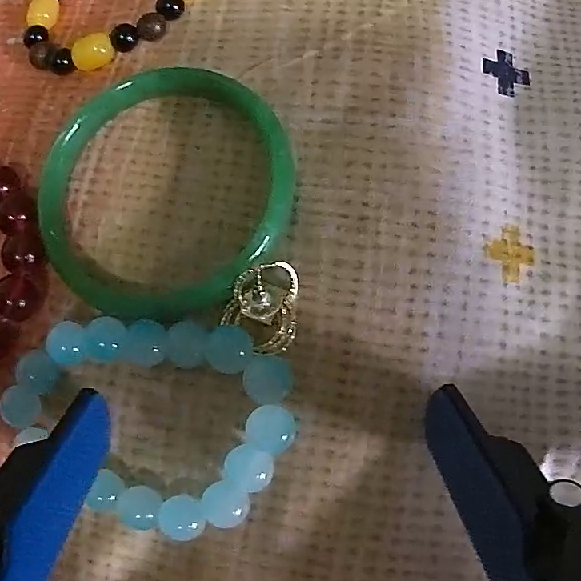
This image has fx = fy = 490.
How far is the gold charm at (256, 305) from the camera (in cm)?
12.2
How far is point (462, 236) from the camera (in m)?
0.119
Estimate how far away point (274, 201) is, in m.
0.121
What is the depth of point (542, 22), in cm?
12.9
